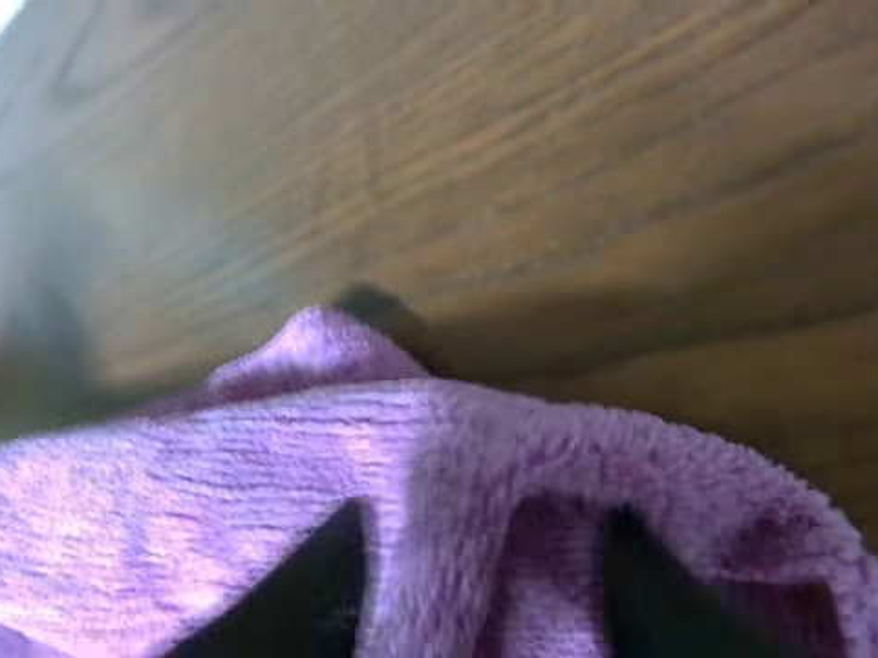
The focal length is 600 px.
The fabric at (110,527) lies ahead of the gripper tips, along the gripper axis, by 6.0 centimetres.
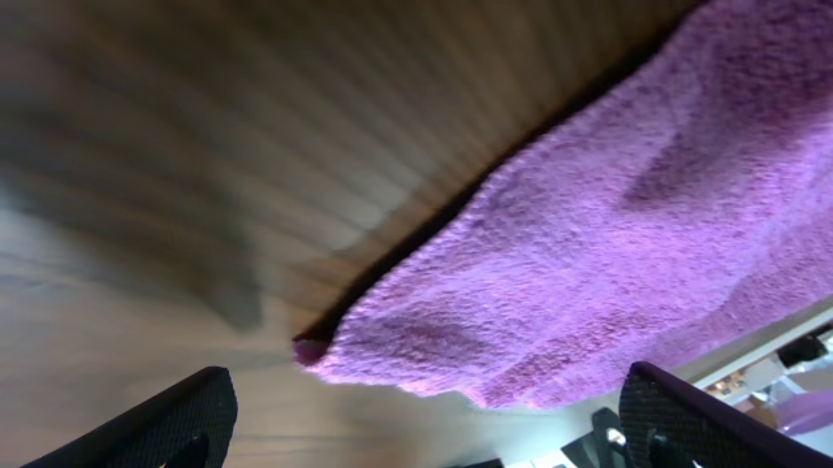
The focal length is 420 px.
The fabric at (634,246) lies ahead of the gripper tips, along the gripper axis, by 5.3 centimetres.
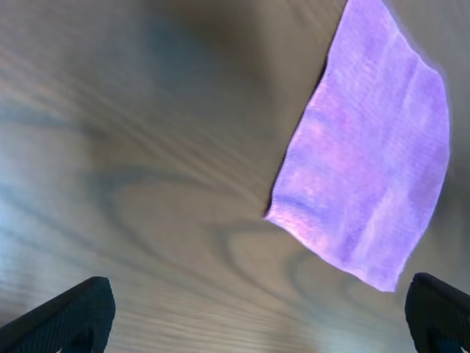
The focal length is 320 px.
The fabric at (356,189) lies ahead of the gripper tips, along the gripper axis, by 27.2 centimetres.
